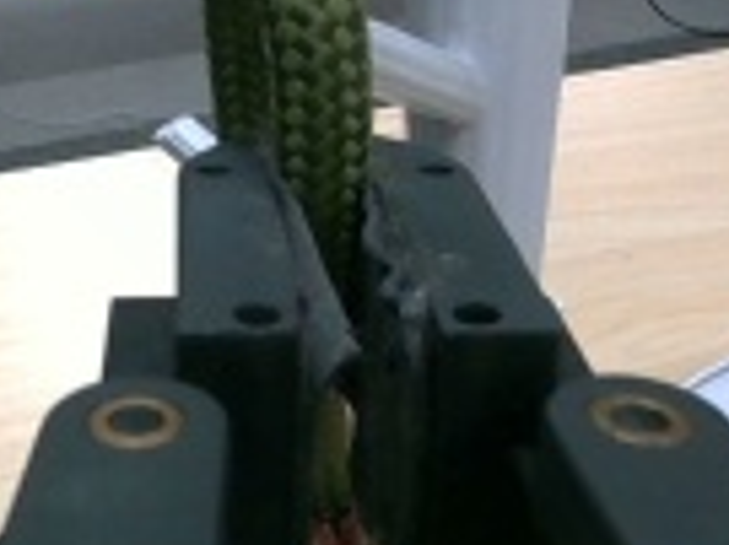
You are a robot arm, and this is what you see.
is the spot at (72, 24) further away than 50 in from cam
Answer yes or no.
Yes

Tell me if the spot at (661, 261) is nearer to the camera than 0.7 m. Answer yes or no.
Yes

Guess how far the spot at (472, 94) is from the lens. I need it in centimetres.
Roughly 14.0 cm

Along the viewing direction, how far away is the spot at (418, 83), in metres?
Roughly 0.132 m

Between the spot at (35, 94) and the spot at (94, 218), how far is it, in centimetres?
Roughly 144.6 cm

